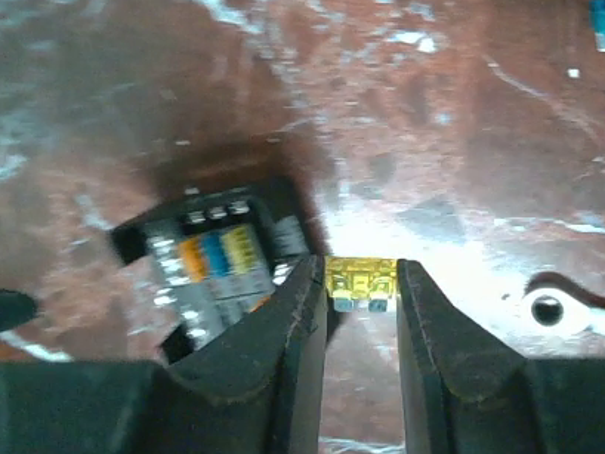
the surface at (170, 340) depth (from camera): 0.31 m
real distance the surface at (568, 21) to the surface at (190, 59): 0.16 m
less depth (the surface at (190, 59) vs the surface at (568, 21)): the surface at (568, 21)
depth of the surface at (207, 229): 0.27 m
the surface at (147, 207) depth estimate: 0.31 m
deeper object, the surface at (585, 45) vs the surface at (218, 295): the surface at (218, 295)
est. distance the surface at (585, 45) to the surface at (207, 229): 0.18 m
